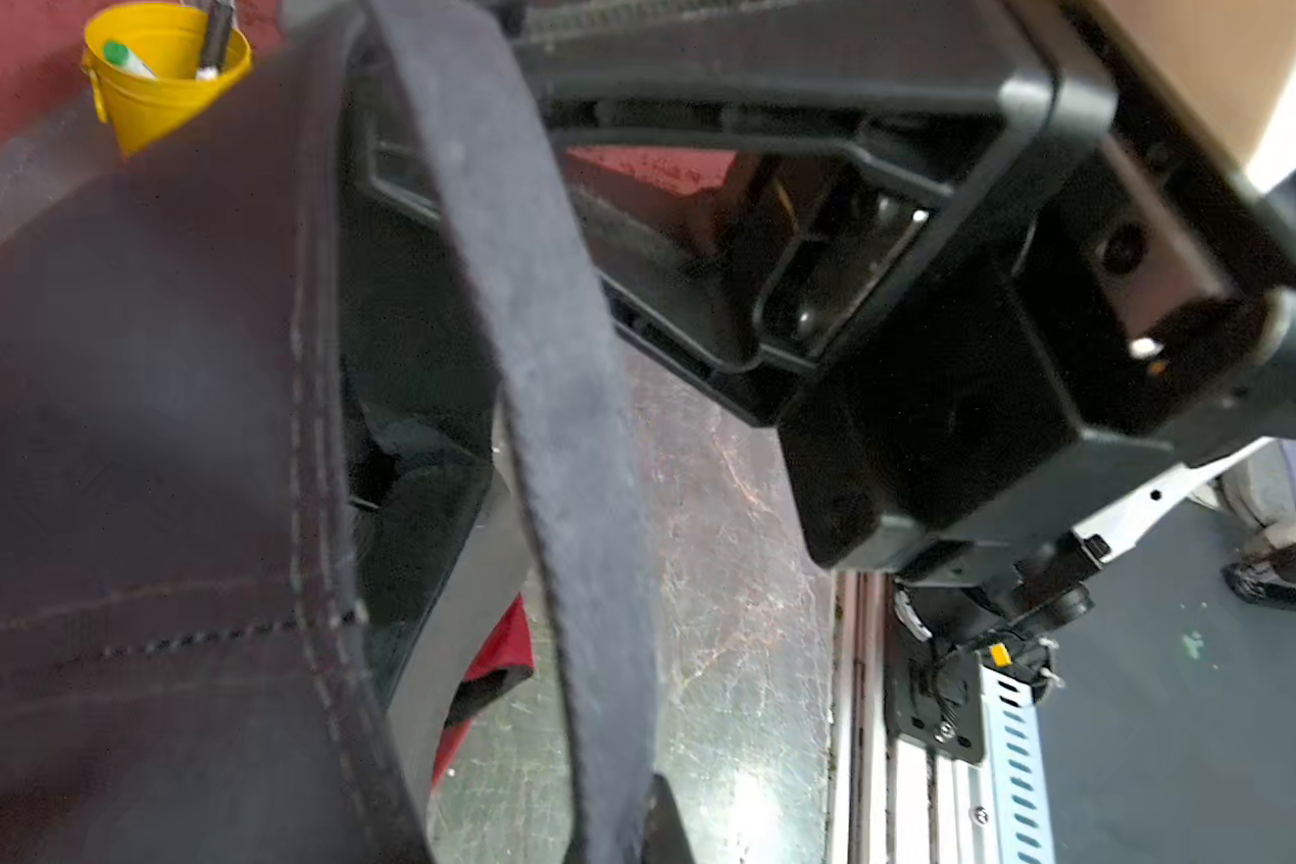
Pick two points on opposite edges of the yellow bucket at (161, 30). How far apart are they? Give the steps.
True span ≈ 9.2 cm
Opposite edges: (94, 99), (204, 26)
Span in pixels = √((204 − 94)² + (99 − 26)²) = 132 px
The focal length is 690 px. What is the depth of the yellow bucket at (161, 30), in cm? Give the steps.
Depth = focal length × true span / span in pixels = 690 × 9.2 / 132 = 48.1 cm
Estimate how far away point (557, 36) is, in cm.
8.2
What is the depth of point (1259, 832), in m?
0.505
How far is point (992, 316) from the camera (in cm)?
9.5
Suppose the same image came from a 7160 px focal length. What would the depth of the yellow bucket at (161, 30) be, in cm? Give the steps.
Depth = focal length × true span / span in pixels = 7160 × 9.2 / 132 = 499.0 cm
